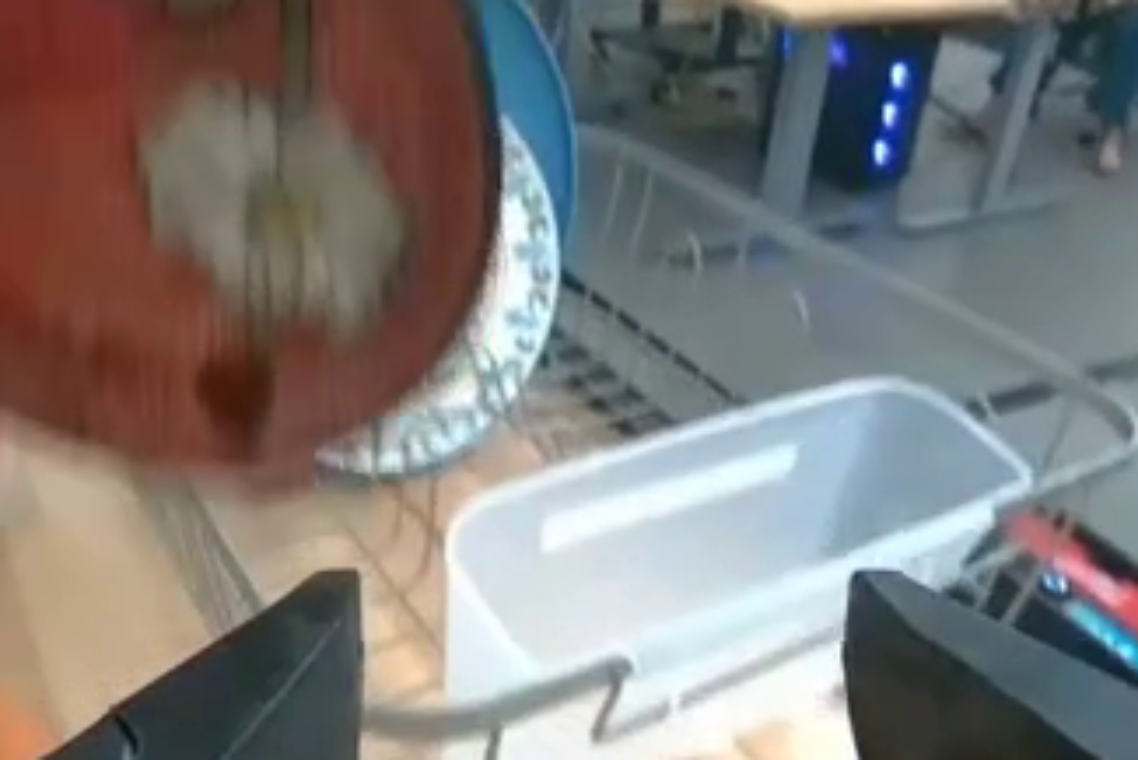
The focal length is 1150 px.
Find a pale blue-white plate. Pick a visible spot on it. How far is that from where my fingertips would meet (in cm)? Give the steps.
Where the fingertips would meet: at (645, 614), depth ~ 10.9 cm
Pale blue-white plate: at (526, 285), depth ~ 61.2 cm
Forward = object depth - fingertip depth = 61.2 - 10.9 = 50.3 cm
Right of the fingertips ~ -1.4 cm
Down from the fingertips ~ -9.1 cm
Straight-line distance = sqrt(forward**2 + right**2 + down**2) = sqrt(50.3**2 + (-1.4)**2 + (-9.1)**2) = 51.1 cm
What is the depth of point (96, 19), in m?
0.227
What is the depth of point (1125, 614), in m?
1.236
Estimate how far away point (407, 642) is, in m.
0.483
